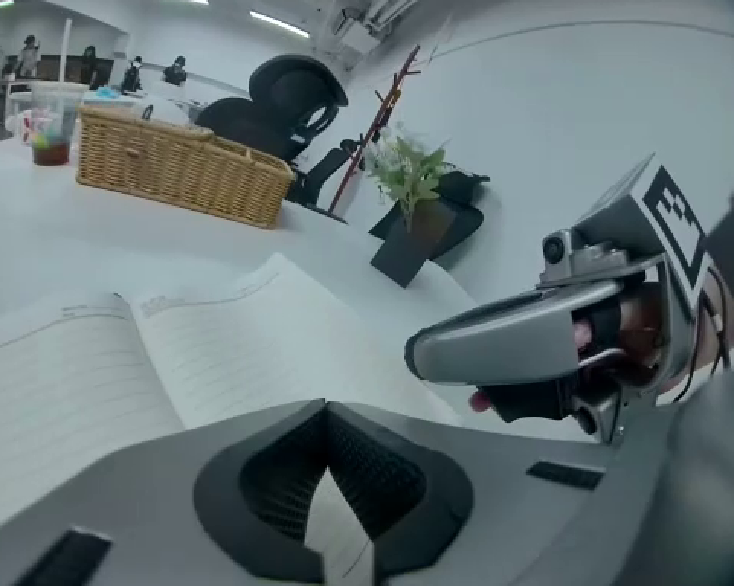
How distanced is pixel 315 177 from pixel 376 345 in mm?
2396

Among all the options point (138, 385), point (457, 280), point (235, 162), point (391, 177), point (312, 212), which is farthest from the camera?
point (457, 280)

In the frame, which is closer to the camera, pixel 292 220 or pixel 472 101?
pixel 292 220

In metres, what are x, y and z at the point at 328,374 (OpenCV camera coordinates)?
(-0.029, 0.066, 0.177)

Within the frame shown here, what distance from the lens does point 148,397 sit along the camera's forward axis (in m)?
0.086

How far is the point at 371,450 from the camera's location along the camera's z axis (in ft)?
0.229

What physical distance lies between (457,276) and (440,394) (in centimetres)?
81.2

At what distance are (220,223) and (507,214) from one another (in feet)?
3.201

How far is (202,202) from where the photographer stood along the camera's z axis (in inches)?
9.39

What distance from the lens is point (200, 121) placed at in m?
0.273

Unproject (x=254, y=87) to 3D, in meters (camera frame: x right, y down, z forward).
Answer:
(-0.210, -0.413, 0.321)

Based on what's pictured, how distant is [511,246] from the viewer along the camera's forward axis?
799 mm

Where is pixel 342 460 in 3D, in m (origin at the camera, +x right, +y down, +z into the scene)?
(-0.008, 0.071, 0.086)

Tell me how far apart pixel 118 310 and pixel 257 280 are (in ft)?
0.423

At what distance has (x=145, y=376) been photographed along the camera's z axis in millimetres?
91

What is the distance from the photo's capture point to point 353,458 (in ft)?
0.260

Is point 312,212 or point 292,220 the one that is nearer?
point 292,220

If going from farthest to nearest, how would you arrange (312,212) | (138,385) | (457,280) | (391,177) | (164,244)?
1. (457,280)
2. (312,212)
3. (391,177)
4. (164,244)
5. (138,385)

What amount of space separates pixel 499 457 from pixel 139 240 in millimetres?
288

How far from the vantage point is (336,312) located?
0.252m

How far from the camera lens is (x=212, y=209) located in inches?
9.92

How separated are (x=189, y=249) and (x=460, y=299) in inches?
23.02

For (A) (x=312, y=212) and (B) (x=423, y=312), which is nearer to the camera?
(B) (x=423, y=312)
